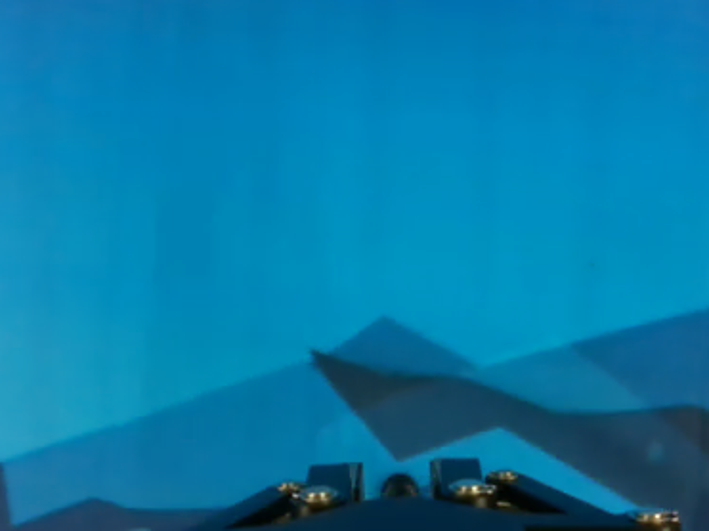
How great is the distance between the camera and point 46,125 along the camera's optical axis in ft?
1.03

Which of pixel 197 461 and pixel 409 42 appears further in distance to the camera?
pixel 197 461

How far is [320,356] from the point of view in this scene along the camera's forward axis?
1.047 ft

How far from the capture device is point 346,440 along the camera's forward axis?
0.32 m

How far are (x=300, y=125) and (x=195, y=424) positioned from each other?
11.7 cm

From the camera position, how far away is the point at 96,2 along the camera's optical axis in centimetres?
30.7

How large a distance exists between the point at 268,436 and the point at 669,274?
6.28 inches

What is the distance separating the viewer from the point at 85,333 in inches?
12.66

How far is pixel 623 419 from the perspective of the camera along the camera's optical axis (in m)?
0.32

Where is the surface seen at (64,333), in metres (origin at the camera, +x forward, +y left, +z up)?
(0.322, 0.105, -0.025)

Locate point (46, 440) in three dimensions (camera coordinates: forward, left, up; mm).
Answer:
(327, 113, -64)

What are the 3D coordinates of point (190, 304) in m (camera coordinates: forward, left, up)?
(0.319, 0.060, -0.014)

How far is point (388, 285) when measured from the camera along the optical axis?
315 millimetres

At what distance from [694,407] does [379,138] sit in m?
0.15

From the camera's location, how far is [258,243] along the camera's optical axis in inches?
12.40

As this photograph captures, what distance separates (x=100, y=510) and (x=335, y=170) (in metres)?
0.15

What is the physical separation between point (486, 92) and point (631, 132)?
5.4 cm

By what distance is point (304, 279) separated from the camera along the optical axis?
31.6 cm

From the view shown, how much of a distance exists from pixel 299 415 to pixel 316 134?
10.3 cm

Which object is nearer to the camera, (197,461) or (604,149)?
(604,149)
